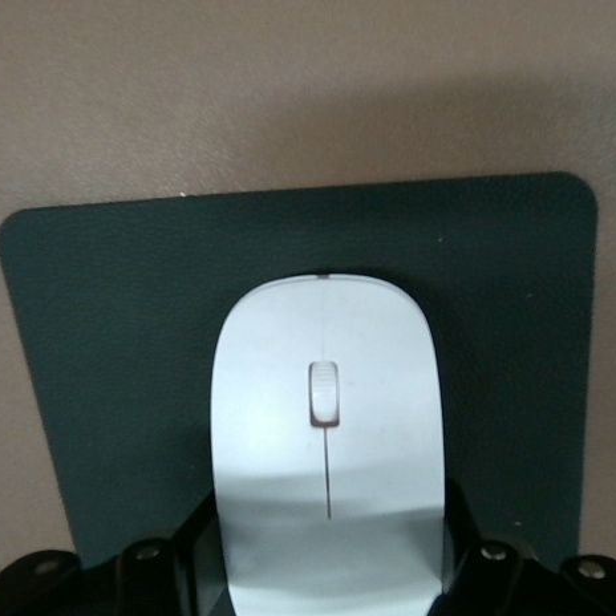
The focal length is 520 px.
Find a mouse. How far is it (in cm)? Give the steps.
Pixel: (327, 417)
Edge pixels: (213, 455), (442, 455)
Apparent size = 442 − 213 = 229 px
True size ≈ 6.0 cm
Depth = focal length × true size / apparent size = 520 × 6.0 / 229 = 13.6 cm
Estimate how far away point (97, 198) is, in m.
0.140
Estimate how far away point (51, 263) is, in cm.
14.4
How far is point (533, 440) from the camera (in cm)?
16.0
